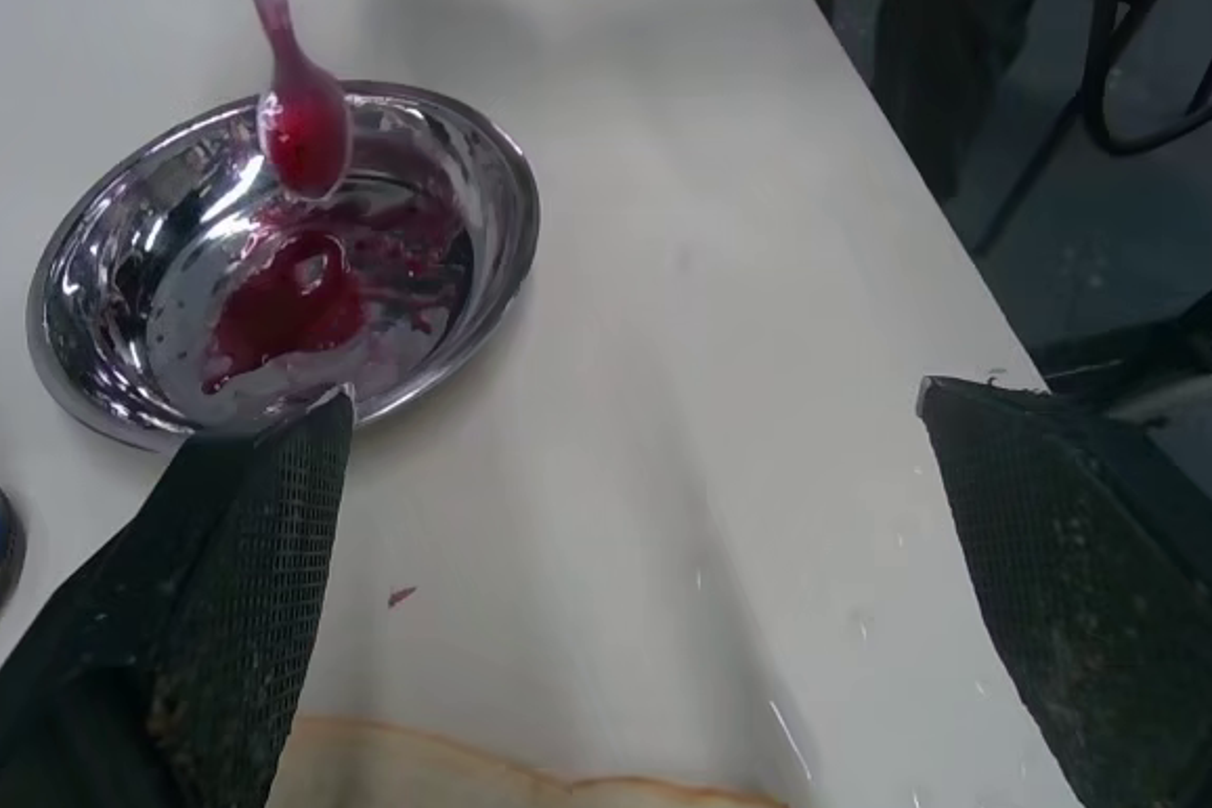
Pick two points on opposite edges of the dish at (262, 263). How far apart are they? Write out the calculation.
Physical size: about 13.7 cm
Edge pixels: (30, 291), (536, 231)
Size in pixels = sqrt((536 - 30)^2 + (291 - 231)^2) = 510 px
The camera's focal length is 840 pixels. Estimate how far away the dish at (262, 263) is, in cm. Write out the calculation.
Depth = focal length * physical size / size in pixels = 840 * 13.7 / 510 = 22.6 cm
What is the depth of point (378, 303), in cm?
23.9
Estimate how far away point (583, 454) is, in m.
0.206
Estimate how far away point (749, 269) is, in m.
0.239
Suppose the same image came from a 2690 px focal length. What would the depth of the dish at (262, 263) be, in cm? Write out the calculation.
Depth = focal length * physical size / size in pixels = 2690 * 13.7 / 510 = 72.3 cm
